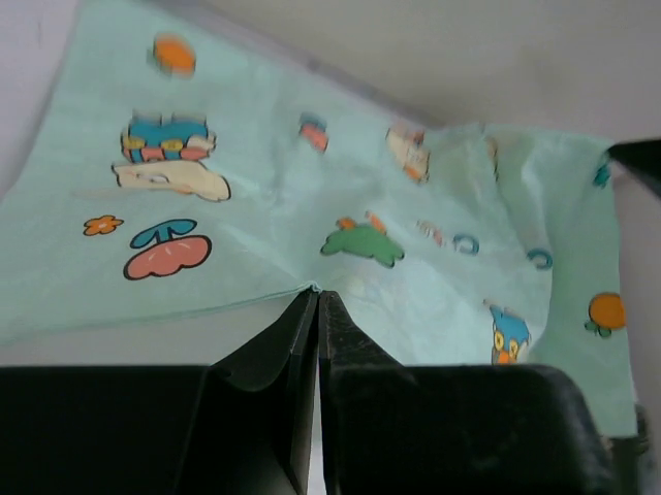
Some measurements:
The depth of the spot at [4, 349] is 23.4 centimetres.
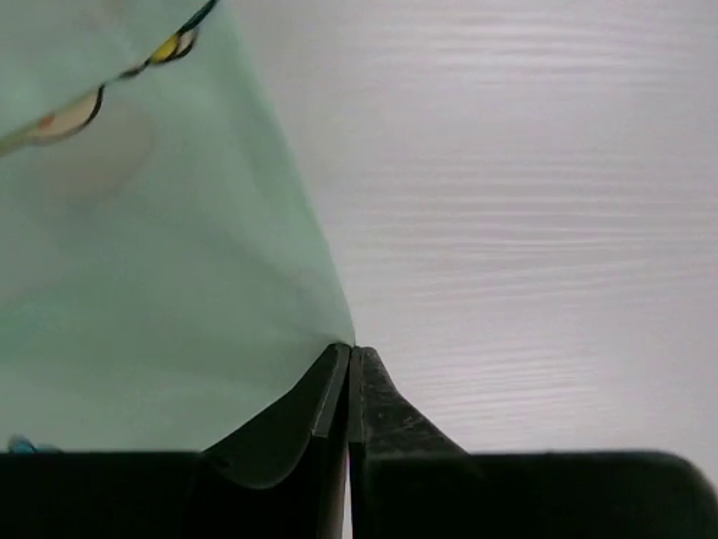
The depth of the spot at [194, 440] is 19.7 centimetres.
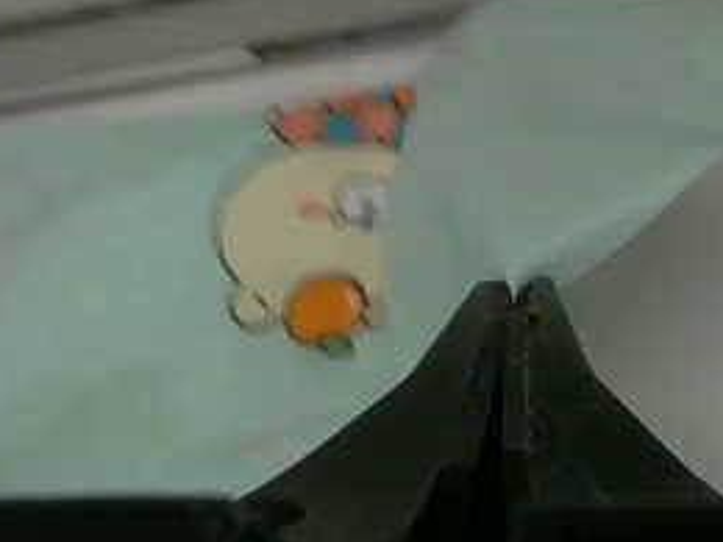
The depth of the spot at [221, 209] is 37.5 centimetres.
